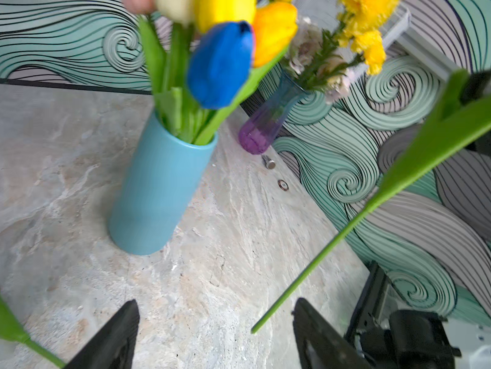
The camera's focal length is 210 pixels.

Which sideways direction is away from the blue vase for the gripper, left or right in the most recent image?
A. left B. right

B

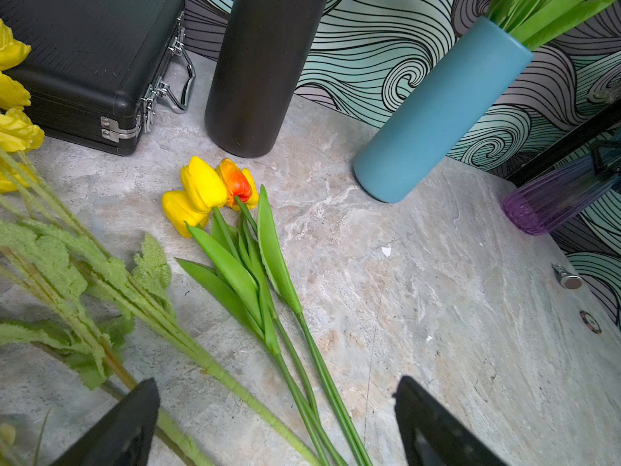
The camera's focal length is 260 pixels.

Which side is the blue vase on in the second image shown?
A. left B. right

B

